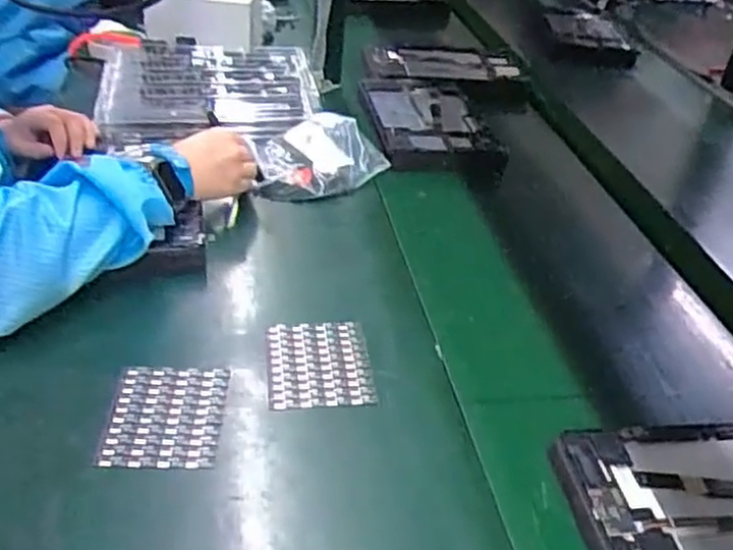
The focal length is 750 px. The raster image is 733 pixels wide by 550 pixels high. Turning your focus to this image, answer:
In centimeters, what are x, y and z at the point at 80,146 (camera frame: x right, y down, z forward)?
(-32.0, -14.4, 84.2)

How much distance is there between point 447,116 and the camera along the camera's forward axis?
105.2cm

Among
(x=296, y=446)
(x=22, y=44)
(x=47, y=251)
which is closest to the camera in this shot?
(x=296, y=446)

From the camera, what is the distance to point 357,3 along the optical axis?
1518 millimetres

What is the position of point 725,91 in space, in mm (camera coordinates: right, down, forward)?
(608, -312, 1274)

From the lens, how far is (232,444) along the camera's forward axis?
548 millimetres

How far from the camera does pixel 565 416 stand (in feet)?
2.013

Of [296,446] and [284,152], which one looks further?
[284,152]

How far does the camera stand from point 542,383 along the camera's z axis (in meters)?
0.645

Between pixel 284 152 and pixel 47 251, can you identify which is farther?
pixel 284 152

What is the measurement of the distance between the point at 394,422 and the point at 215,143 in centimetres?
36.6

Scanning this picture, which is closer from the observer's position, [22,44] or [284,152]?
[284,152]

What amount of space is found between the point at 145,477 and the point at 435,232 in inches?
17.07

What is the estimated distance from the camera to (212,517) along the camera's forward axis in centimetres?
49.7

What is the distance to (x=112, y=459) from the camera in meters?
0.540

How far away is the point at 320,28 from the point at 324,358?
0.603m

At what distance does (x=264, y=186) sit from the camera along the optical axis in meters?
0.836

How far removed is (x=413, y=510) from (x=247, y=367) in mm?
182

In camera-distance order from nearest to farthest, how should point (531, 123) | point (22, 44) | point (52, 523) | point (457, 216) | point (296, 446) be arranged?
point (52, 523)
point (296, 446)
point (457, 216)
point (531, 123)
point (22, 44)

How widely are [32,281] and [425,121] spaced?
612 millimetres

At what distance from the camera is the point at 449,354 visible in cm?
66.6

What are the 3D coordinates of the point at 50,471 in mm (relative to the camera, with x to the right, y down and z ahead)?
(-217, 135, 516)

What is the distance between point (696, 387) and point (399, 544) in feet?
1.034
